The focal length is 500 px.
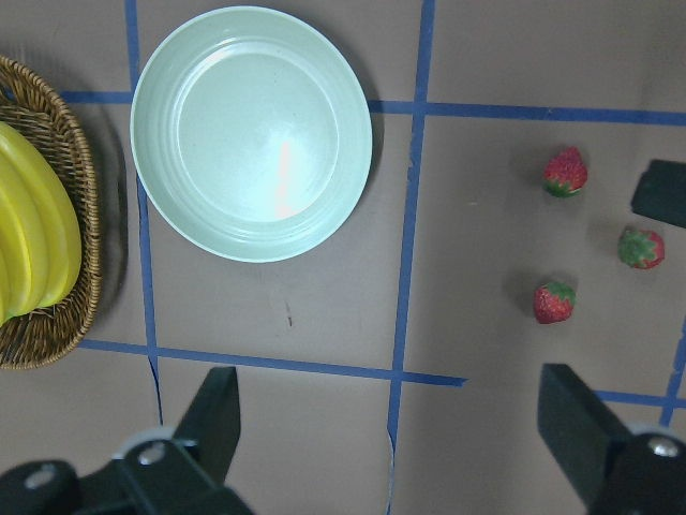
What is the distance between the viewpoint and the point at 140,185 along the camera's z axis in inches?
17.38

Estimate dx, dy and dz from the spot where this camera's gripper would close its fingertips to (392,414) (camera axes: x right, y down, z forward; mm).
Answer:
(28, 110, 311)

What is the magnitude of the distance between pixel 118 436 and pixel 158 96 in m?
0.345

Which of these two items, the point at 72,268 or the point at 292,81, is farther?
the point at 72,268

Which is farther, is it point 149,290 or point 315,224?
point 149,290

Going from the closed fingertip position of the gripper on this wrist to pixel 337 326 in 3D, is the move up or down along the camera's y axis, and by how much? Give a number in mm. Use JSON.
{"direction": "down", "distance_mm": 25}

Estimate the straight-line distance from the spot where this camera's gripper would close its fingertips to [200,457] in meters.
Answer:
0.067

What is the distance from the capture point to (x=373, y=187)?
1.367 feet

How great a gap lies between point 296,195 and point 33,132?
0.781 ft

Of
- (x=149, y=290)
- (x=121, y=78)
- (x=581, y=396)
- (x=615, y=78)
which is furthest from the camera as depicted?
(x=149, y=290)

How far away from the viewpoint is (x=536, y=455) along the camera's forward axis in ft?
1.521

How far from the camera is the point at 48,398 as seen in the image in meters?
0.515

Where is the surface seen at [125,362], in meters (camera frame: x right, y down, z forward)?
(-0.221, 0.104, 0.491)

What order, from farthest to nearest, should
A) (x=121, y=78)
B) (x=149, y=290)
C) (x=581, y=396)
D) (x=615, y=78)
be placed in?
(x=149, y=290) → (x=121, y=78) → (x=615, y=78) → (x=581, y=396)

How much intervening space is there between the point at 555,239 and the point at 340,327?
0.199 metres

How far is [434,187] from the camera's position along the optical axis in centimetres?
41.1

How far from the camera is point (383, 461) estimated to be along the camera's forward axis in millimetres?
486

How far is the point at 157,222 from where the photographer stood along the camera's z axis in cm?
44.8

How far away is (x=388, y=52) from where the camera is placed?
38.8 cm

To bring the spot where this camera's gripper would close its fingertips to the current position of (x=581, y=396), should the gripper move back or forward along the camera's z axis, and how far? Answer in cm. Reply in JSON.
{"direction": "back", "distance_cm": 3.7}

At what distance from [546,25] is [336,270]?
9.92 inches

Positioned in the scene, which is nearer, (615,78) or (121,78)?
(615,78)

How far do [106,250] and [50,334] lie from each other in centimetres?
9.6

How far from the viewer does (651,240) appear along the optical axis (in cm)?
37.5

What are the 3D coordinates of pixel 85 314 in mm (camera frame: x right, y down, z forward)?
(-234, 52, 439)

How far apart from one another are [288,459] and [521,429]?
226 mm

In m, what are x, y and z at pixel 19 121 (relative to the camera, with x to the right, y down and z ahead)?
(-0.289, -0.117, 0.434)
